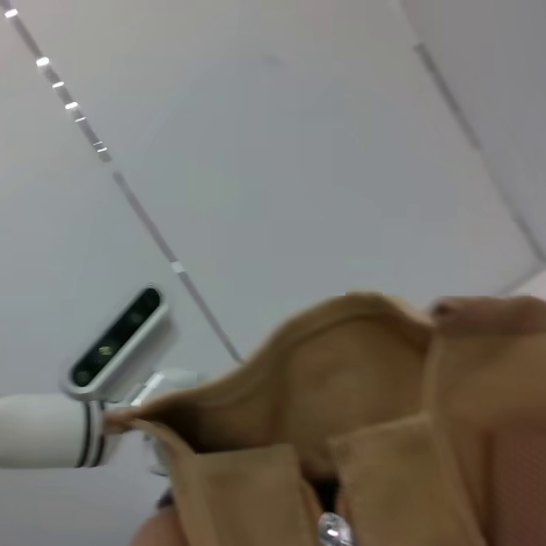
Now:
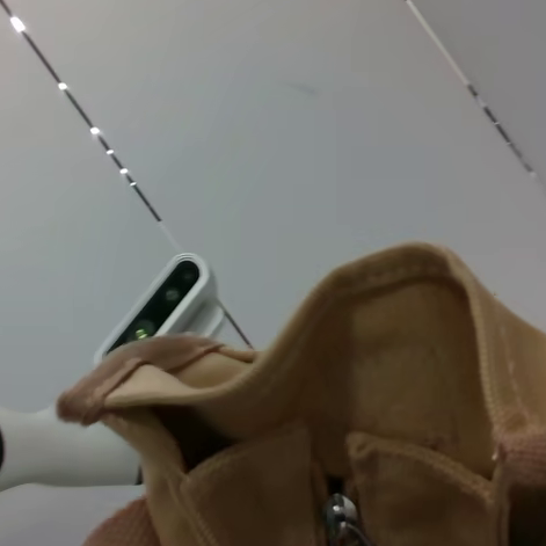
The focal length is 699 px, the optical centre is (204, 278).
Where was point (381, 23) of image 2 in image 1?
out of view
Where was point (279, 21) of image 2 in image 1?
out of view
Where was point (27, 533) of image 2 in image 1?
out of view
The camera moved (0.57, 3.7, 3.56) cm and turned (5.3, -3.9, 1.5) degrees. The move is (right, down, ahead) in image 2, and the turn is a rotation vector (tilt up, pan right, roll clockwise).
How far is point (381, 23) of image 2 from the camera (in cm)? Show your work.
Match in image 1: out of view, so can't triangulate
Depth ≈ 87.6 cm
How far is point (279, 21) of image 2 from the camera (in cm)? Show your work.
Match in image 1: out of view, so can't triangulate
Depth ≈ 86.4 cm
